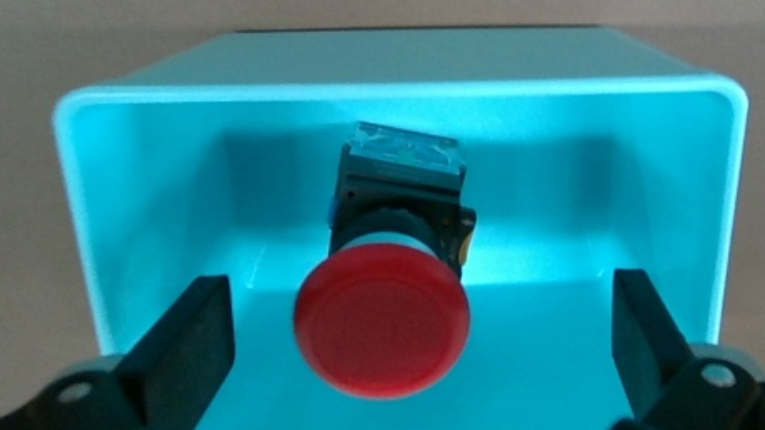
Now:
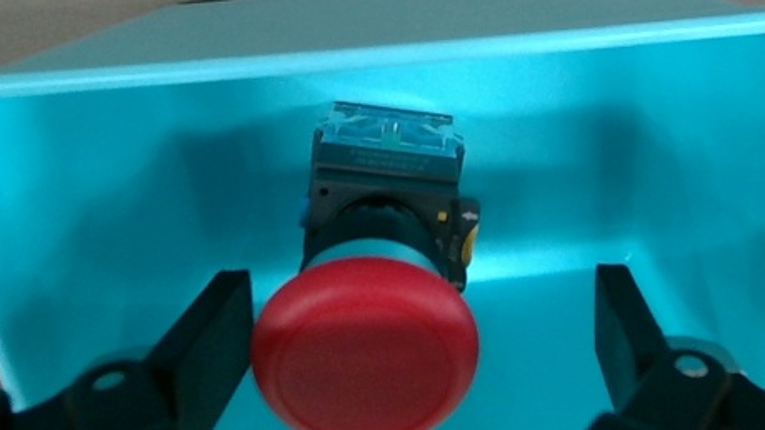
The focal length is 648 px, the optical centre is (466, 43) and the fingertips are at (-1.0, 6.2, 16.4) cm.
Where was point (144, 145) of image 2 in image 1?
[201, 146]
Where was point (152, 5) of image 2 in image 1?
[214, 32]
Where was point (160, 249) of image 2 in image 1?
[207, 232]
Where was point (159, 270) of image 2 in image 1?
[204, 250]
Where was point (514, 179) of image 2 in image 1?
[506, 195]
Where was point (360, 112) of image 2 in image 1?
[380, 132]
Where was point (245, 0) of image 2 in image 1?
[292, 33]
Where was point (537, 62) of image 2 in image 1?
[530, 99]
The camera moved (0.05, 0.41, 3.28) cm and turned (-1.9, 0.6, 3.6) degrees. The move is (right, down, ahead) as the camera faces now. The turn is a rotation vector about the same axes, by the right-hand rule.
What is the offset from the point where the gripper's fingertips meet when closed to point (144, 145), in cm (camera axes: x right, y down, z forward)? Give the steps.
Same point in image 1: (201, 146)
Lens distortion: small
With the camera's turn undone = (201, 146) rotated by (1.9, -0.6, -3.6) degrees = (201, 141)
Disparity in x = 201 - 144 = 57 px
Pixels from centre = 201 - 466 = -265 px
Depth = (focal length * move right - pixels from centre * move ahead) / disparity = (648 * 0.05 - (-265) * 3.28) / 57 = (32.4 - (-869.2)) / 57 = 901.6 / 57 = 15.8 cm
Right of the camera = (x - centre x) * depth / focal length = (144 - 466) * 15.8 / 648 = -7.9 cm
Down from the camera = (y - centre y) * depth / focal length = (145 - 43) * 15.8 / 648 = 2.5 cm
From the fingertips = (right, down, depth) - fingertips = (-7.9, 2.5, 15.8) - (-1.0, 6.2, 16.4) = (-6.9, -3.7, -0.6) cm
Would the fingertips close on that exact spot? no
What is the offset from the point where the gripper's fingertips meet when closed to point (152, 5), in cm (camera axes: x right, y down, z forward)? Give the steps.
Same point in image 1: (214, 32)
Lens distortion: small
With the camera's turn undone = (214, 32) rotated by (1.9, -0.6, -3.6) degrees = (205, 27)
Disparity in x = 205 - 152 = 53 px
Pixels from centre = 205 - 466 = -261 px
Depth = (focal length * move right - pixels from centre * move ahead) / disparity = (648 * 0.05 - (-261) * 3.28) / 53 = (32.4 - (-856.08)) / 53 = 888.48 / 53 = 16.8 cm
Right of the camera = (x - centre x) * depth / focal length = (152 - 466) * 16.8 / 648 = -8.1 cm
Down from the camera = (y - centre y) * depth / focal length = (5 - 43) * 16.8 / 648 = -1.0 cm
From the fingertips = (right, down, depth) - fingertips = (-8.1, -1.0, 16.8) - (-1.0, 6.2, 16.4) = (-7.1, -7.2, 0.4) cm
Would the fingertips close on that exact spot? no
